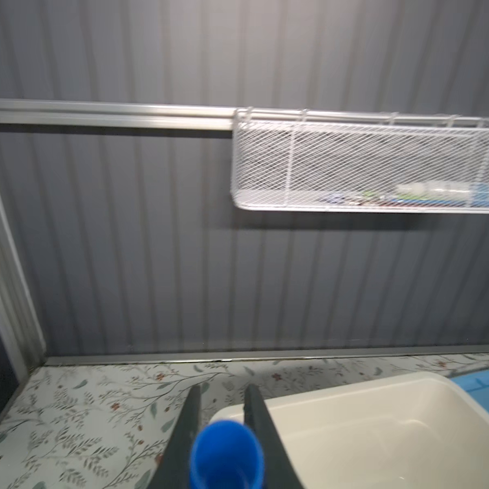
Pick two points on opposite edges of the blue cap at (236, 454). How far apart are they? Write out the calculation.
Physical size ~ 1.7 cm
Edge pixels: (190, 454), (263, 454)
Size in pixels = 263 - 190 = 73 px
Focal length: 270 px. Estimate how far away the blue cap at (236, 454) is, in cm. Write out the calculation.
Distance = focal length * physical size / size in pixels = 270 * 1.7 / 73 = 6.3 cm
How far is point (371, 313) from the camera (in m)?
0.625
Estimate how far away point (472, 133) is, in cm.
35.3
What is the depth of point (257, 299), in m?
0.594
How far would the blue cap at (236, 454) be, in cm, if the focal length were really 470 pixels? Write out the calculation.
Distance = focal length * physical size / size in pixels = 470 * 1.7 / 73 = 10.9 cm
